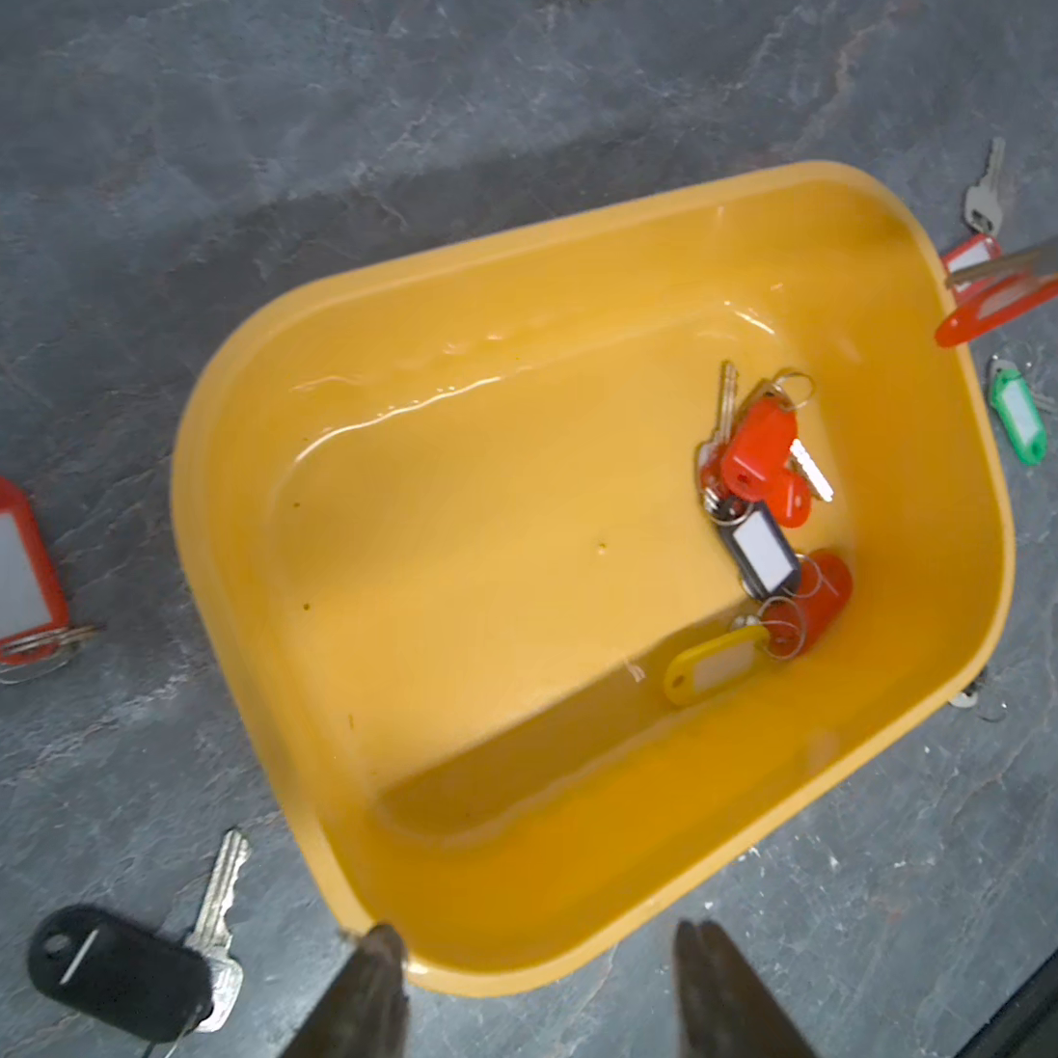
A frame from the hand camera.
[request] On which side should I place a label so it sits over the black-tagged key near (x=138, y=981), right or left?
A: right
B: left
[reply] B
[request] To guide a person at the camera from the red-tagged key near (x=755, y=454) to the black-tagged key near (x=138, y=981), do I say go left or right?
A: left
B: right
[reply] A
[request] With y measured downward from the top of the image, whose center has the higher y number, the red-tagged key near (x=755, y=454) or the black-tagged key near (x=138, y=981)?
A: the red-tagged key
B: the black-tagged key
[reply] B
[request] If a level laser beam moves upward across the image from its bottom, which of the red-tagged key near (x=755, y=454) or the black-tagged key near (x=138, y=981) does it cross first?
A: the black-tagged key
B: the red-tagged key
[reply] A
